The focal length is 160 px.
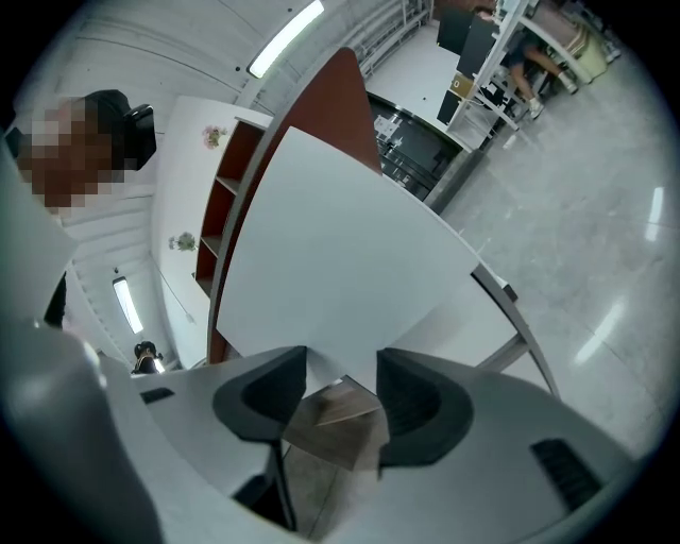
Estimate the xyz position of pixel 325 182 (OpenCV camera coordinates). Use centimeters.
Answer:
(-0.7, -4.1, 6.9)

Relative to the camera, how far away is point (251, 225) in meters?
0.089

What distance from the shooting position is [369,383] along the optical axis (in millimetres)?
187

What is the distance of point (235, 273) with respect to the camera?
0.102m

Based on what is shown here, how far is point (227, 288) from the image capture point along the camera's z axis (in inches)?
4.21

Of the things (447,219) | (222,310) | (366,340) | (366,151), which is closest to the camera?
(366,340)

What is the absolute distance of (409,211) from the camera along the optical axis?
0.208 feet

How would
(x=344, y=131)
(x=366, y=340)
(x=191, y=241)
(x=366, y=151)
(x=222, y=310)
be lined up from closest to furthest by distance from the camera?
(x=366, y=340)
(x=222, y=310)
(x=344, y=131)
(x=366, y=151)
(x=191, y=241)

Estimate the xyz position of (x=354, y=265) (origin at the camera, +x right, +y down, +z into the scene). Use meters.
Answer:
(0.007, -0.003, 0.076)

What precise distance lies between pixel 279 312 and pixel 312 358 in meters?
0.038

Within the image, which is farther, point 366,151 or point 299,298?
point 366,151

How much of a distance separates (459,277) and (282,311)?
101 millimetres

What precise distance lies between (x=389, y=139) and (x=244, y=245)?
338.9 centimetres

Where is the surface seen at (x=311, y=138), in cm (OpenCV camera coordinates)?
(-1.4, -6.5, 6.6)

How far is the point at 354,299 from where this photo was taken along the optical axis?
0.082 meters

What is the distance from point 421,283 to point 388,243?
24 millimetres

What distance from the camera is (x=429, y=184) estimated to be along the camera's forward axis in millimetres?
2394

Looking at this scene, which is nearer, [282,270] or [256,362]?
[256,362]

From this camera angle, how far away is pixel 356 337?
8.9 centimetres

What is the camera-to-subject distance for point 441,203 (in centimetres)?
219.6

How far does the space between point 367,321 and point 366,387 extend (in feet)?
0.557

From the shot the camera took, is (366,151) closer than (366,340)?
No

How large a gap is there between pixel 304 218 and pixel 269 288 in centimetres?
5.0
